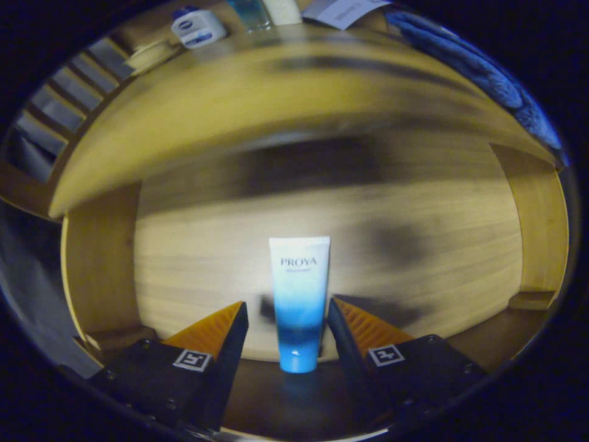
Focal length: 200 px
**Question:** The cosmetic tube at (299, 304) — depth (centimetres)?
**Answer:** approx. 13.0 centimetres

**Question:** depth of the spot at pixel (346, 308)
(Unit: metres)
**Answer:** approx. 0.118 metres

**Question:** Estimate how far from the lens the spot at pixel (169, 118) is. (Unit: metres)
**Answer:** approx. 0.072 metres

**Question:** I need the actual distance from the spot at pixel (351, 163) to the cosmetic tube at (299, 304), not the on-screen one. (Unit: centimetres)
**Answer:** approx. 15.2 centimetres

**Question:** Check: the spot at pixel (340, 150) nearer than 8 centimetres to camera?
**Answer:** no

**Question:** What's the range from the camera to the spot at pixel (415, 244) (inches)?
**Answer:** approx. 6.2 inches

